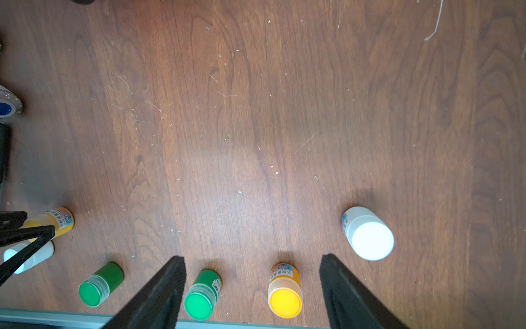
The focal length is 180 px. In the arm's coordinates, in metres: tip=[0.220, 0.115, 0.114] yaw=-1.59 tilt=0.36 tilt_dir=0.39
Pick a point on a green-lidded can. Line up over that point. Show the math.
Green-lidded can: pixel (201, 297)
Spot straight below the gripper: (271, 198)
Error right in the picture: about -0.069 m
Error up in the picture: about -0.095 m
Picture right, in the arm's axes = (cos(yaw), sin(yaw)) = (cos(-1.59), sin(-1.59)) = (-0.019, -1.000)
Picture up, in the arm's axes = (-sin(yaw), cos(yaw)) = (1.000, -0.019)
Move = error right * picture right + error up * picture up = -0.069 * (-0.019, -1.000) + (-0.095) * (1.000, -0.019) = (-0.094, 0.071) m
Target = tip + move = (0.220, 0.115) + (-0.094, 0.071) = (0.126, 0.186) m
Length of the move = sqrt((-0.094)^2 + 0.071^2) = 0.118 m
Lined up before the move (within 0.02 m)? 0.118 >= 0.02, so no
